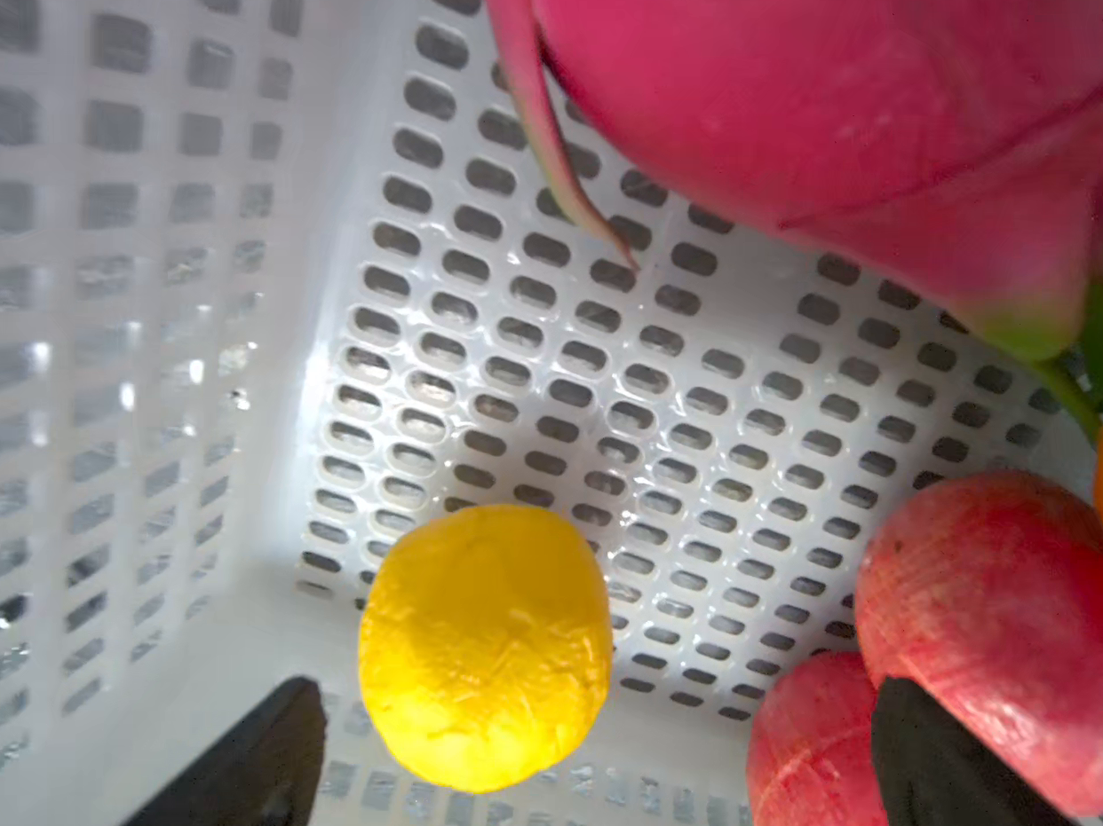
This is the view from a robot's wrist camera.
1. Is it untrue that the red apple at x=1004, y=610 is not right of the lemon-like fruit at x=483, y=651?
yes
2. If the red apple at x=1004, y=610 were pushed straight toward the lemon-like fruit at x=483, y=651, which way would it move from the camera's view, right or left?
left
